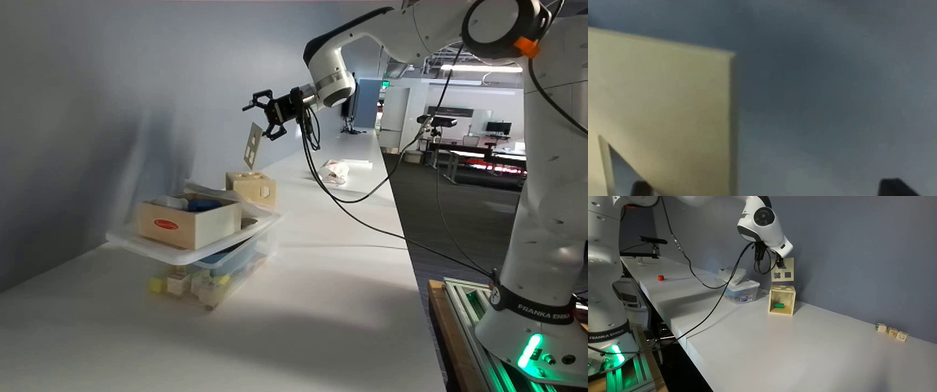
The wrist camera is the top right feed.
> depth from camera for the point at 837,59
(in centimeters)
37.3
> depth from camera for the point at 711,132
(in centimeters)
12.7
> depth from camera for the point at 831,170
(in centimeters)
39.0
